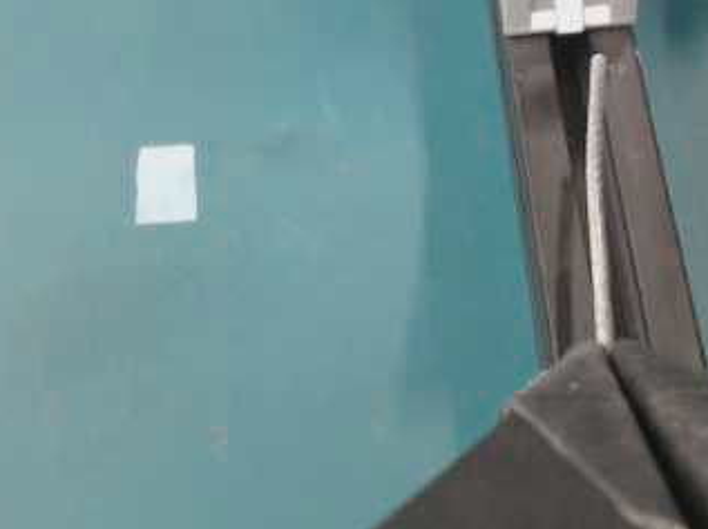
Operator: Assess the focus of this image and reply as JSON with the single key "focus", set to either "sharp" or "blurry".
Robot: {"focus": "blurry"}
Operator: The point at x=282, y=213 or the spot at x=559, y=231, which one's closer?
Robot: the spot at x=559, y=231
Operator: How far is the spot at x=559, y=231 to the point at x=400, y=239? No need to be exact.
Robot: approximately 51 mm
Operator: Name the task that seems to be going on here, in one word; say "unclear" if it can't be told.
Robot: Unclear
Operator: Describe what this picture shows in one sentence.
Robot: A blurry close-up shows a teal surface with a small white rectangle on it, beside a dark grooved strip with a thin pale cord lying along it and a dark gripper-like part at the lower right.
